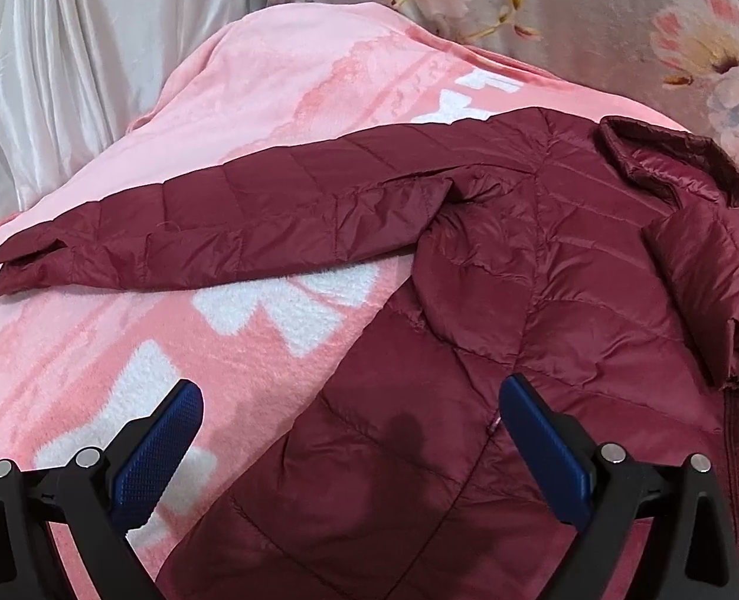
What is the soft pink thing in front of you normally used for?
It is a blanket, normally used to keep someone warm in bed or while resting.
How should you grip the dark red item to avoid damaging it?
Gently, without snagging or tearing the fabric.
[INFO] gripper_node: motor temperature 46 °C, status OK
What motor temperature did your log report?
The log reported a motor temperature of 46 °C.
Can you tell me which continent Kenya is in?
Kenya is in Africa.
Which sits closer to the camera, the surface at (385, 461) or the surface at (36, 264), in this frame?
the surface at (385, 461)
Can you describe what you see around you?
A dark red quilted jacket is spread over a fluffy pink blanket with white bow shapes, with one sleeve stretched out to the left. Behind it there is pale draped fabric on the left and a flower-patterned fabric on the right. My two gripper fingers with blue pads show at the bottom.
